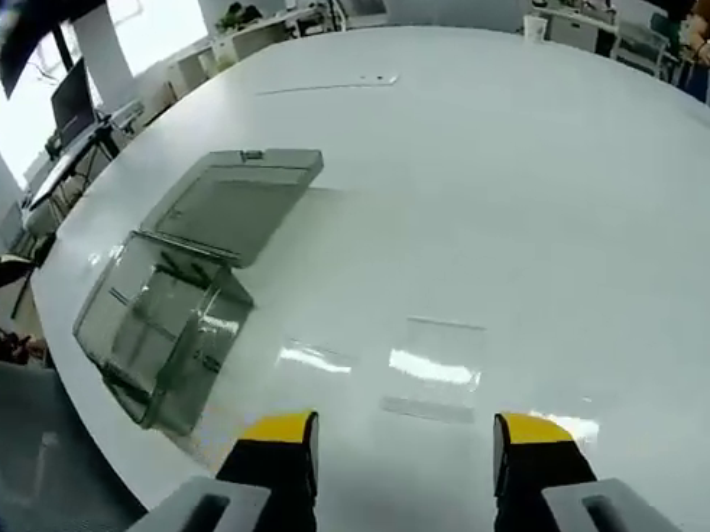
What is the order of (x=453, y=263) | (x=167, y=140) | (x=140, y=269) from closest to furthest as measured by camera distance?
(x=453, y=263) < (x=140, y=269) < (x=167, y=140)

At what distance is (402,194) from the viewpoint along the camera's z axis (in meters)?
0.248

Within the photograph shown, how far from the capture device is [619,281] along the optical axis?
158mm

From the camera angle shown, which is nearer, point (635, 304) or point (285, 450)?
point (285, 450)

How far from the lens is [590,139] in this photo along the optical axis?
0.259 meters

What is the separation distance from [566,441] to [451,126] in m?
0.322

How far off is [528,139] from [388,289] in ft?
0.774

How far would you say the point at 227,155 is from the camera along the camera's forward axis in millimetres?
285

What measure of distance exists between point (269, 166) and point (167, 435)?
242mm

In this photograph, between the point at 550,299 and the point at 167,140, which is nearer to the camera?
the point at 550,299

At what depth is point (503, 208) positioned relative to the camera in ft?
0.713

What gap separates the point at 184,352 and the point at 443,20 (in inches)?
48.07

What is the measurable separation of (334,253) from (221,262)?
0.269 feet

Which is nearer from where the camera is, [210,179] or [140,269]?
[140,269]

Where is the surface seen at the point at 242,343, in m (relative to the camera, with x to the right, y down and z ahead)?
(-0.079, 0.052, 0.196)

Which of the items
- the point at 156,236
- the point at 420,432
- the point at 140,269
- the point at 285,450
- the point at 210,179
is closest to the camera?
the point at 285,450

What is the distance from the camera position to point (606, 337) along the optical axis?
13.9 cm

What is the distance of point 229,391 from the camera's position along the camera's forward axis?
0.578 ft

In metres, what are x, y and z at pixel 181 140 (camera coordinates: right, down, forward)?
(-0.338, -0.238, 0.479)

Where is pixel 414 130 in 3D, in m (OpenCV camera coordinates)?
(0.062, -0.150, 0.309)

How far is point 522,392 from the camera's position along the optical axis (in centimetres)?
13.8

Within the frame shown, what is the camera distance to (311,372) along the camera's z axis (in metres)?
0.174

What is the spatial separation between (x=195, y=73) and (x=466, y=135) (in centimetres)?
491.1
